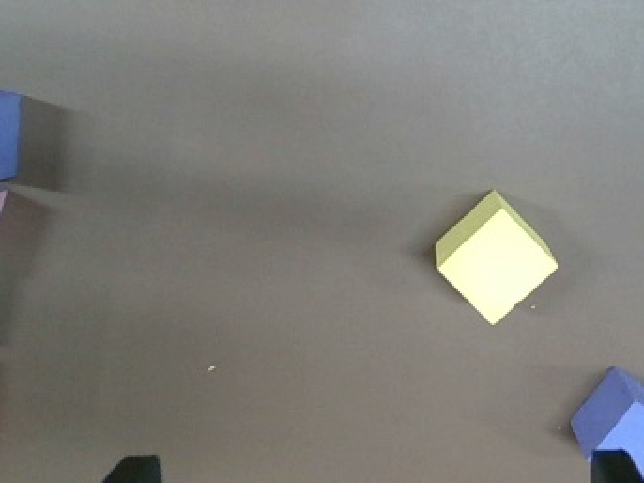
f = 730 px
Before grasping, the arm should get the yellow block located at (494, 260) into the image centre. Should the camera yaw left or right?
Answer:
right
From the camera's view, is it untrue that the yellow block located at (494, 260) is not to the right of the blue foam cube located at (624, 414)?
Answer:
no
